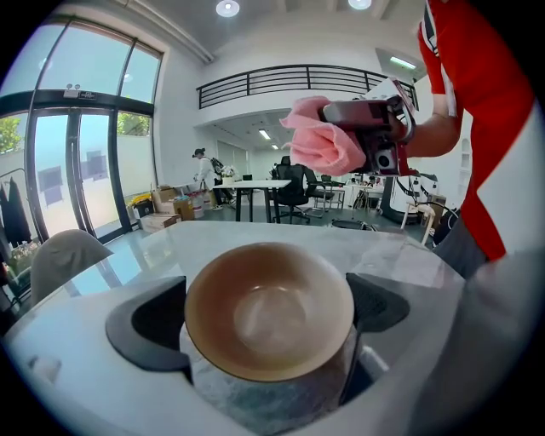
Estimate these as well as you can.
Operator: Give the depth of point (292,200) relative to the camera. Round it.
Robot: Looks like 2.0 m.
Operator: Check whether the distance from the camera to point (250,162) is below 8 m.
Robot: yes
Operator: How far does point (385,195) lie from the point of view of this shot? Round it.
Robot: Around 2.2 m.
